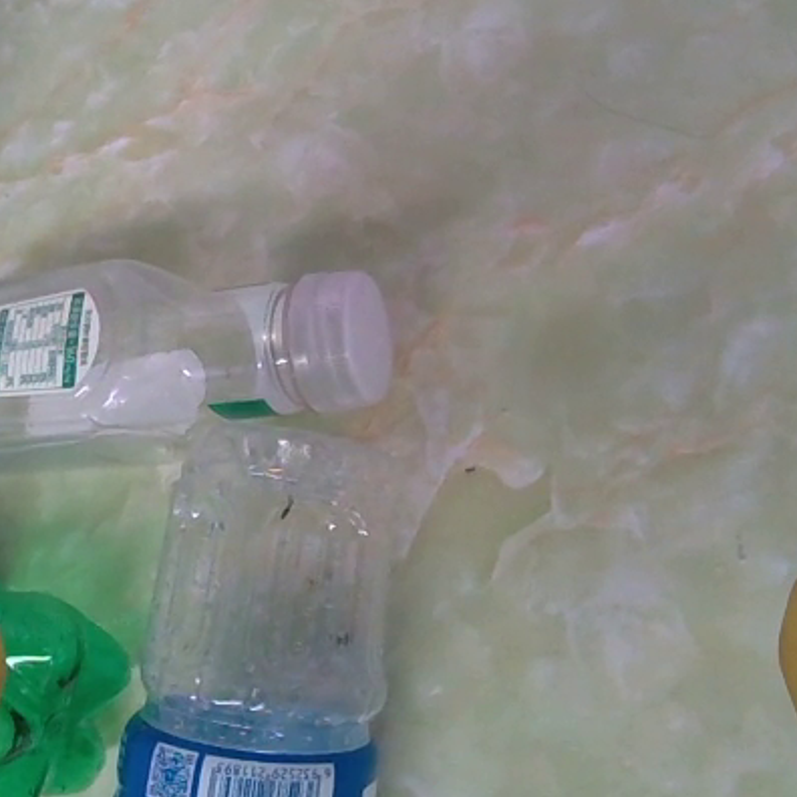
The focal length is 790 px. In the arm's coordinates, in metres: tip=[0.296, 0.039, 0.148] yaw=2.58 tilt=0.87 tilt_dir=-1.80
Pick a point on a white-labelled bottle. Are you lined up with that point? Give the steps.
White-labelled bottle: at (107, 363)
Going straight down, the gripper lands at: (569, 621)
Error right in the picture ≈ -0.113 m
Error up in the picture ≈ 0.071 m
Picture right, in the arm's axes = (cos(yaw), sin(yaw)) = (cos(2.58), sin(2.58)) = (-0.846, 0.533)
Picture up, in the arm's axes = (-sin(yaw), cos(yaw)) = (-0.533, -0.846)
Move = error right * picture right + error up * picture up = -0.113 * (-0.846, 0.533) + 0.071 * (-0.533, -0.846) = (0.058, -0.120) m
Goal = tip + move = (0.296, 0.039) + (0.058, -0.120) = (0.354, -0.081) m
Distance to move = sqrt(0.058^2 + (-0.120)^2) = 0.133 m
Lined up (within 0.02 m)? 0.133 >= 0.02, so no
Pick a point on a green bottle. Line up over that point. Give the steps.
Green bottle: at (51, 653)
Going straight down, the gripper lands at: (569, 621)
Error right in the picture ≈ -0.136 m
Error up in the picture ≈ -0.007 m
Picture right, in the arm's axes = (cos(yaw), sin(yaw)) = (cos(2.58), sin(2.58)) = (-0.846, 0.533)
Picture up, in the arm's axes = (-sin(yaw), cos(yaw)) = (-0.533, -0.846)
Move = error right * picture right + error up * picture up = -0.136 * (-0.846, 0.533) + (-0.007) * (-0.533, -0.846) = (0.119, -0.067) m
Goal = tip + move = (0.296, 0.039) + (0.119, -0.067) = (0.415, -0.028) m
Distance to move = sqrt(0.119^2 + (-0.067)^2) = 0.137 m
Lined up before the move (within 0.02 m)? 0.137 >= 0.02, so no
